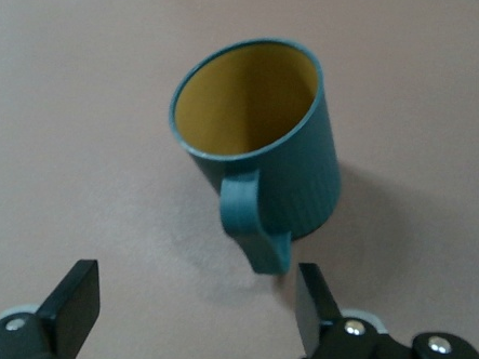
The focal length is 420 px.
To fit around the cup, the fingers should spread 6.8 cm.
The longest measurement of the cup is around 12.1 cm.
